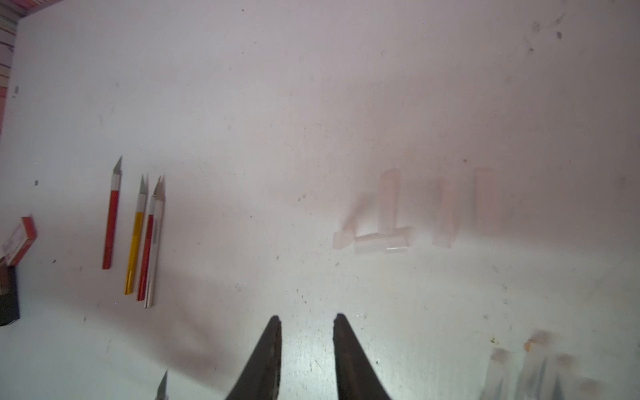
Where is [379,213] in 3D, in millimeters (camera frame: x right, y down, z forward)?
(58, 11, 186)

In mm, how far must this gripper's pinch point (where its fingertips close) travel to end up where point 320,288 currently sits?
105

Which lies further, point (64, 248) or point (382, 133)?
point (64, 248)

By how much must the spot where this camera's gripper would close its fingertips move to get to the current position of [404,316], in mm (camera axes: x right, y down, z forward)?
(73, 34, 79)

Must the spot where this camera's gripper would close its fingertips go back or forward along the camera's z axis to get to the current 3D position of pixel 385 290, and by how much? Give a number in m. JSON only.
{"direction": "forward", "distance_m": 0.085}

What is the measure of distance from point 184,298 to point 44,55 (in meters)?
0.493

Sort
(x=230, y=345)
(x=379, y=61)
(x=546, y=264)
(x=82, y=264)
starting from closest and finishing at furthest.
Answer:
(x=546, y=264) → (x=379, y=61) → (x=230, y=345) → (x=82, y=264)

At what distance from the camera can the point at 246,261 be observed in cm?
22.4

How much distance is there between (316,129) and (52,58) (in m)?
0.503

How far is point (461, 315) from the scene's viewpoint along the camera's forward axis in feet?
0.530

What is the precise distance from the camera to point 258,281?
0.218m

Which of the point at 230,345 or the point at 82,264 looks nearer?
the point at 230,345

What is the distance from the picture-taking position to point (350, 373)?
73 mm

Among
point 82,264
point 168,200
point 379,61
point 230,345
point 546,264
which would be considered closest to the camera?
point 546,264

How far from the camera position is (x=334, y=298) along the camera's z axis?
0.193m

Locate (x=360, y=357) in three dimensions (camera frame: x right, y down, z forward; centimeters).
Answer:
(1.8, 5.0, 7.6)

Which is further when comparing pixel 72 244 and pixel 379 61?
pixel 72 244

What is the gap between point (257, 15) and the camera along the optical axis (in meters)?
0.245

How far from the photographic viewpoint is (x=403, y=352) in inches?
6.77

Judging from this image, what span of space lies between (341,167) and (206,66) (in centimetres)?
20.0

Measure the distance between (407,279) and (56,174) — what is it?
0.509m

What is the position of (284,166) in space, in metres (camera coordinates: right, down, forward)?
(-0.024, -0.030, 0.219)

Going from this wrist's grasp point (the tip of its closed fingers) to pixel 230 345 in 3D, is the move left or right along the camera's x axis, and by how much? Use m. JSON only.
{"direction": "left", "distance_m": 0.078}

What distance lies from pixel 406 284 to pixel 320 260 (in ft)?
0.235

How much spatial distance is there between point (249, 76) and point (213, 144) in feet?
0.260

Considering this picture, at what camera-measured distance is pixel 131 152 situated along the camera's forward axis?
0.962ft

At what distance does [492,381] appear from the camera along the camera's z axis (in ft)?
0.500
